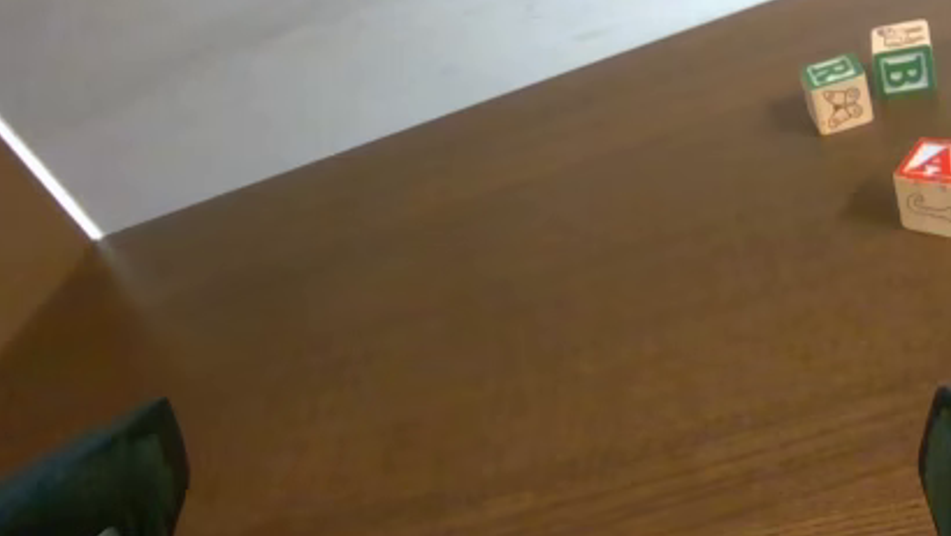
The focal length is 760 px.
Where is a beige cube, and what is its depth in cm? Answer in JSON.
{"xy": [945, 175], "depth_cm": 31.3}
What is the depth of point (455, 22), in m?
0.609
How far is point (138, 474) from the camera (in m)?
0.083
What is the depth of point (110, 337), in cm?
54.3
